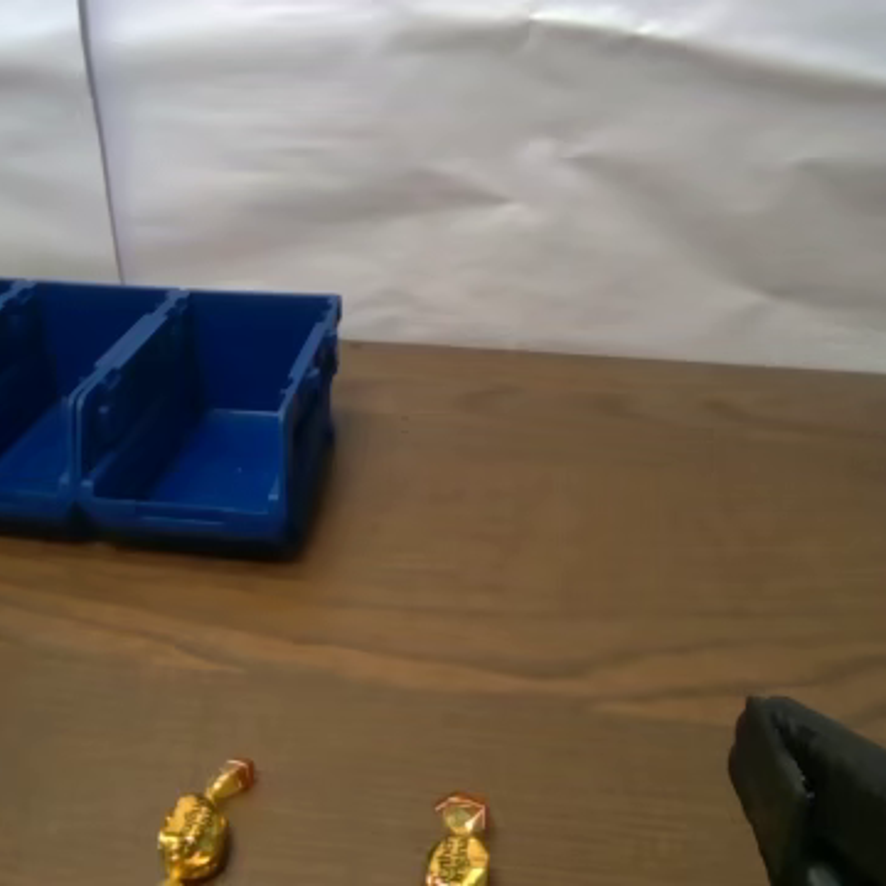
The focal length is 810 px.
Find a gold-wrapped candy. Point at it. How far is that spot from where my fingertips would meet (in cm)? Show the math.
Where the fingertips would meet: pixel (369, 698), depth ≈ 9.9 cm
Gold-wrapped candy: pixel (193, 835), depth ≈ 25.6 cm
Forward = object depth - fingertip depth = 25.6 - 9.9 = 15.7 cm
Right of the fingertips ≈ -5.6 cm
Down from the fingertips ≈ 9.2 cm
Straight-line distance = sqrt(forward^2 + right^2 + down^2) = sqrt(15.7^2 + (-5.6)^2 + 9.2^2) = 19.0 cm
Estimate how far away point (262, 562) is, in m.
0.39
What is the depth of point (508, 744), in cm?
30.2
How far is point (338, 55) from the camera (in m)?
0.51
